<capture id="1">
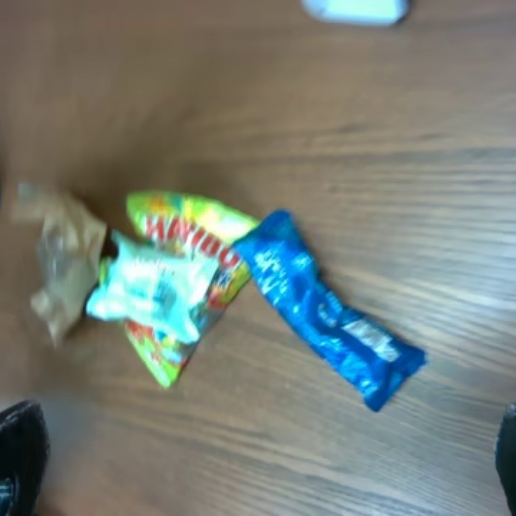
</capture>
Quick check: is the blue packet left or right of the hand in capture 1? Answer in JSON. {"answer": "right"}
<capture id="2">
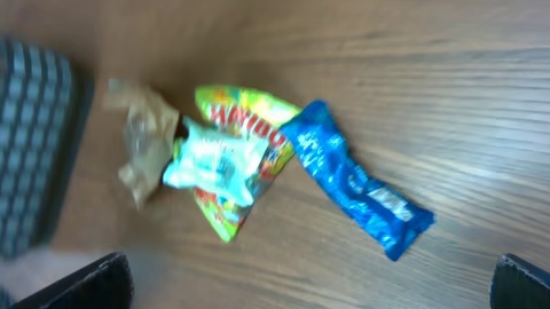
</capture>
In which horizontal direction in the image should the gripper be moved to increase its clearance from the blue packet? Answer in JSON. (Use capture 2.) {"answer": "left"}
